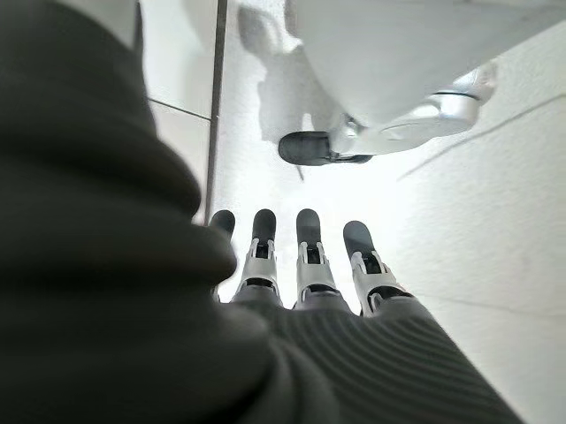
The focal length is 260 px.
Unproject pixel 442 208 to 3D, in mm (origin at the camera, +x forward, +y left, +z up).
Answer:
(510, -355, 10)

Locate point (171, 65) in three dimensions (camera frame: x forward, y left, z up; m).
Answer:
(0.358, 0.123, 0.204)

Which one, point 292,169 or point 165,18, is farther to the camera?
point 292,169

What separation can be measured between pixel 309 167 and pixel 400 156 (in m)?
0.175

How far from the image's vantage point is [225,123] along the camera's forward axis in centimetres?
55.5

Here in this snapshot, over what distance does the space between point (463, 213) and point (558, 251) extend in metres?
0.185

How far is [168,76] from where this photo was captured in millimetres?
356

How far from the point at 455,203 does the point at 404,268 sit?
0.160m

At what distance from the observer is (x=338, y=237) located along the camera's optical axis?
56.0 cm

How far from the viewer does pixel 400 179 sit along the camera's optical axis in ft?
1.699

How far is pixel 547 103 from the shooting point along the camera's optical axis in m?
0.444

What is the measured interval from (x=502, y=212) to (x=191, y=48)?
61.8 cm

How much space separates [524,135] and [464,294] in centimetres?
31.6

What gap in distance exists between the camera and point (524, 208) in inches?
18.86

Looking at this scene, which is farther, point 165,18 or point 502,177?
point 502,177

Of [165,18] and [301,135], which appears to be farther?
[301,135]

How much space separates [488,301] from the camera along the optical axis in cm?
51.3

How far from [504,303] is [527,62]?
44.8cm

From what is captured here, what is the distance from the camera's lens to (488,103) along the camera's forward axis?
0.465 m

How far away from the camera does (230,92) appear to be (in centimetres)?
54.3

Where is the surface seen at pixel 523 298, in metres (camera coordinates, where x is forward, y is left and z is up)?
(0.500, -0.514, -0.165)
